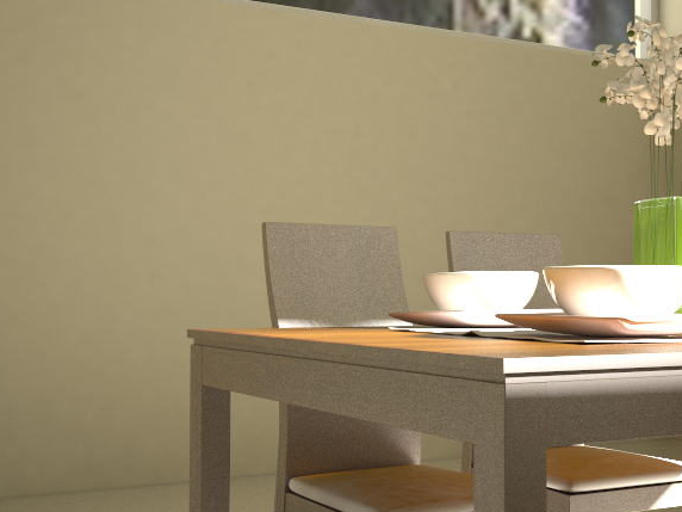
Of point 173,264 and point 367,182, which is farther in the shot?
point 367,182

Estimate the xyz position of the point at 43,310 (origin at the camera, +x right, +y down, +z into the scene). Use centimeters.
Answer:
(-126, 23, 449)

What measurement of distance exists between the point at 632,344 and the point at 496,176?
4.22 m

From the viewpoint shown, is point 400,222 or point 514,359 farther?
point 400,222

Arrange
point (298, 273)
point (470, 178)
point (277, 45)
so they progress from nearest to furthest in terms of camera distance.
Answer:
point (298, 273) < point (277, 45) < point (470, 178)

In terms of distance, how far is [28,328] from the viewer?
4460 millimetres

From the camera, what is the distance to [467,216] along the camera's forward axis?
555cm

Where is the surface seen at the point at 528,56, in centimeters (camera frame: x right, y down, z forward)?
(103, -109, 578)

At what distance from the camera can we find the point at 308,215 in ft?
16.8

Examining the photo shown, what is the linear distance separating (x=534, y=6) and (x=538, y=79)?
46 cm

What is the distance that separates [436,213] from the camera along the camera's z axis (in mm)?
5461

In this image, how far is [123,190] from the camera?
4675mm

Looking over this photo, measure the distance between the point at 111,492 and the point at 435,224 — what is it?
6.86 feet

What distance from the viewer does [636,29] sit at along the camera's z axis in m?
2.00

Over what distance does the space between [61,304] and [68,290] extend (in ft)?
0.22

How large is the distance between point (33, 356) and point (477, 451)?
3571 mm

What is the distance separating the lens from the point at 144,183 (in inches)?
186

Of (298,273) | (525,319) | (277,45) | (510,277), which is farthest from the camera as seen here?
(277,45)

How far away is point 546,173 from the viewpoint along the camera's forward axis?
19.1 feet

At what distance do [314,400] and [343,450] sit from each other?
764 mm

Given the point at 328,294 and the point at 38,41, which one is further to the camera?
the point at 38,41

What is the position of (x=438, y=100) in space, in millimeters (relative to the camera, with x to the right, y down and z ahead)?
(504, -804, 5484)

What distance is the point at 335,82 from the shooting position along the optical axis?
5.20 metres
